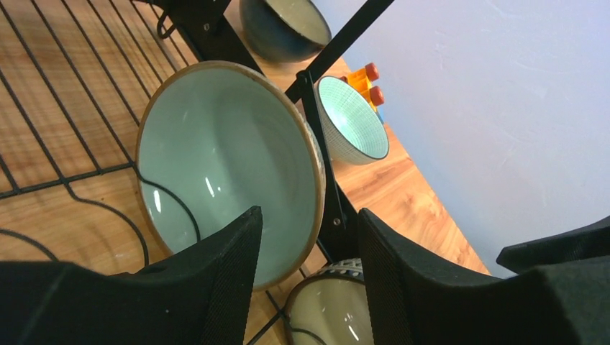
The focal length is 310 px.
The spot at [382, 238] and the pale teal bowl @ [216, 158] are 12.5 cm apart.
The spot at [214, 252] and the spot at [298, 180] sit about 7.3 cm from each other.
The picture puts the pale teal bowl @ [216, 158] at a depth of 19.1 cm.
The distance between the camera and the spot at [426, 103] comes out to 57.5 cm.
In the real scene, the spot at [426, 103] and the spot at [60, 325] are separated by 61.2 cm, point to point.
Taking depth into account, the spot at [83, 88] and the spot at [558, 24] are 59.8 cm apart.
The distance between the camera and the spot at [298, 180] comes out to 15.6 cm.
